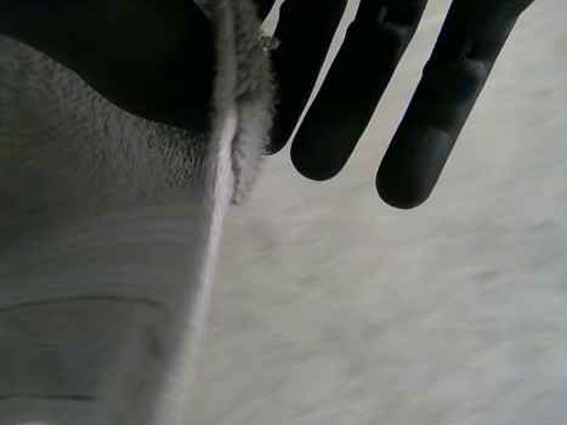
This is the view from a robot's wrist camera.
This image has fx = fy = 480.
Camera distance of the spot at pixel (x=209, y=352)? -> Roughly 54.0 cm
What is the Euclidean distance between the spot at pixel (x=209, y=352) and the spot at pixel (x=296, y=283)? -> Roughly 13.1 cm
i need the depth for the spot at pixel (x=296, y=283) -> Roughly 58.8 cm
Please give distance of the spot at pixel (x=520, y=418) from the spot at pixel (x=505, y=350). -> Roughly 9.2 cm
